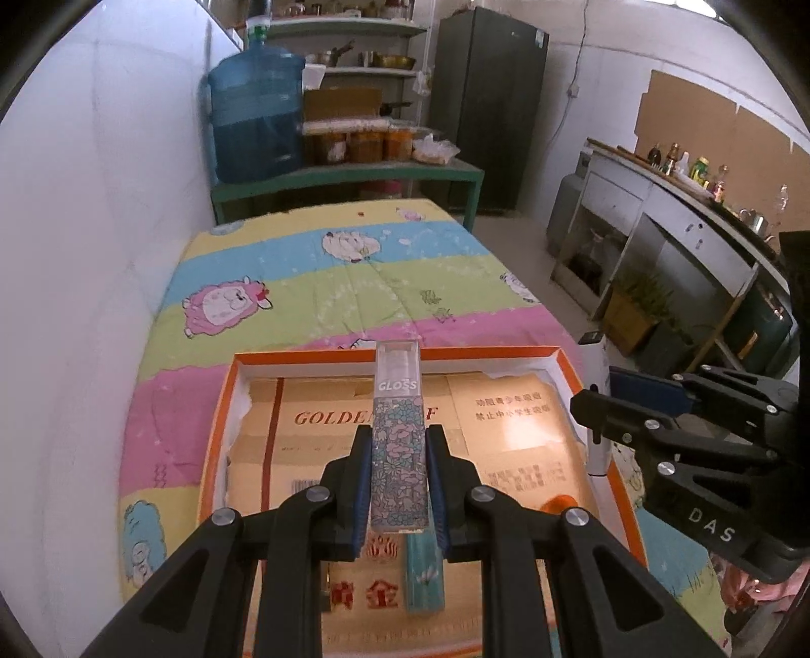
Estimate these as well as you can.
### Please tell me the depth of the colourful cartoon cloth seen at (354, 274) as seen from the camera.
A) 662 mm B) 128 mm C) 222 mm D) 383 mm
D) 383 mm

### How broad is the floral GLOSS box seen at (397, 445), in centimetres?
1.9 cm.

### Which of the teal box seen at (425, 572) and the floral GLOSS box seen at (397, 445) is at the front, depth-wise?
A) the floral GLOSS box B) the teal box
A) the floral GLOSS box

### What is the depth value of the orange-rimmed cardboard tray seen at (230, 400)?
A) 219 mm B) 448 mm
A) 219 mm

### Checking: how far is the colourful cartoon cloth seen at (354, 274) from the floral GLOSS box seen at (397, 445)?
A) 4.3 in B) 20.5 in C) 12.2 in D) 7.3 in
C) 12.2 in

